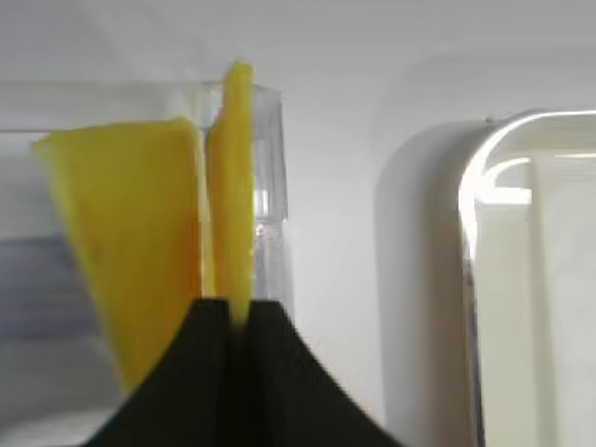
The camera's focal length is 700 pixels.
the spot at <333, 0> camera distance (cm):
23.8
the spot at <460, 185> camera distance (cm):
23.7
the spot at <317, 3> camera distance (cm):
23.8
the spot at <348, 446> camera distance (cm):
7.5
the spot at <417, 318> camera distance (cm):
24.2
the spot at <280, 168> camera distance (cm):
23.6
